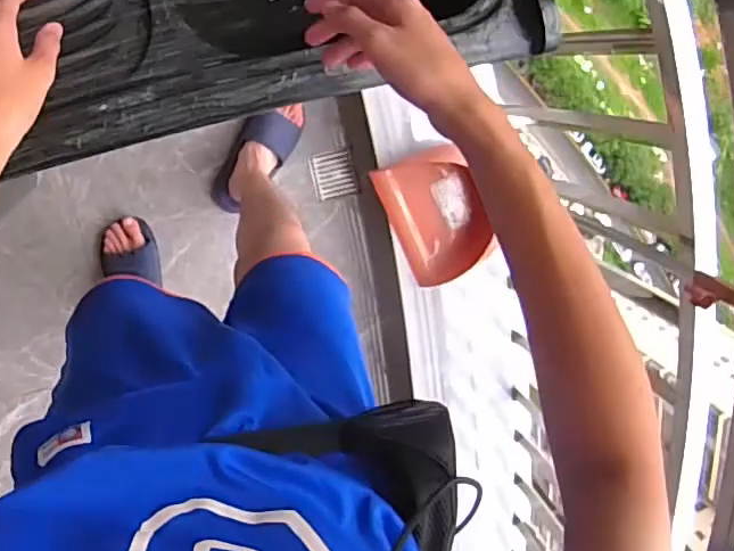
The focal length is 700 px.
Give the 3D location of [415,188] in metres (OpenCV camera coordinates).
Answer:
(0.104, -0.170, 1.412)

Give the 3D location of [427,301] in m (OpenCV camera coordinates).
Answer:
(0.132, 0.052, 1.501)

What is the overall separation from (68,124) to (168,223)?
2.761 feet

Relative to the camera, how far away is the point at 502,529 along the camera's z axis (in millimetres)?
1739

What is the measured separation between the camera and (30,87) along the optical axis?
1.335 feet

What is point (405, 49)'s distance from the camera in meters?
0.42

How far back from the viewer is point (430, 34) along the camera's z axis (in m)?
0.43

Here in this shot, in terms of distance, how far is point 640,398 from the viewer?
39.0cm

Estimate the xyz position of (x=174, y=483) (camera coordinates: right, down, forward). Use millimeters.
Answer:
(-117, 132, 419)

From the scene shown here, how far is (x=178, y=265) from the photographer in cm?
141.5

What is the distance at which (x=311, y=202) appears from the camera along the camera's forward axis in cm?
147.7

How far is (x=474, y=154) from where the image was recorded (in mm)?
431

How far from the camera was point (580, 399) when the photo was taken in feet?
1.28
